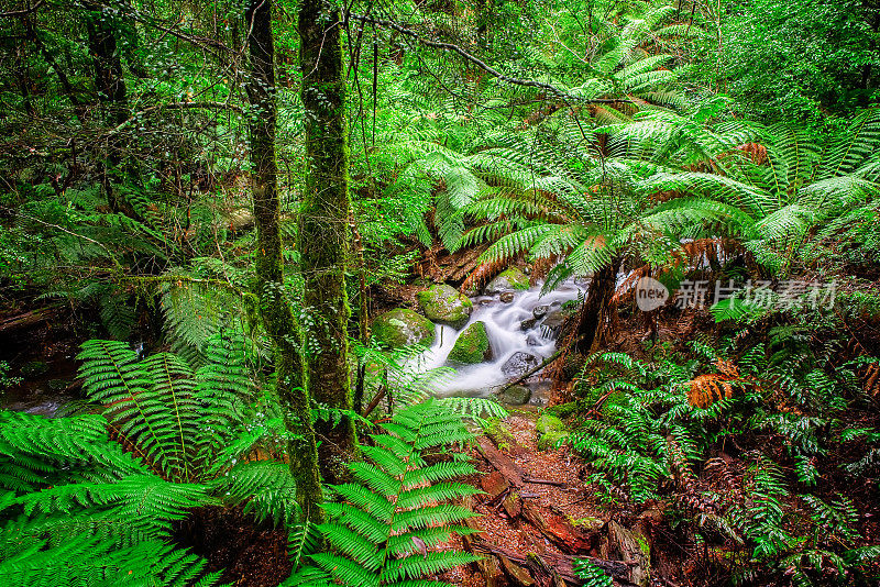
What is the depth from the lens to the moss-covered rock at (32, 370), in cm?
470.3
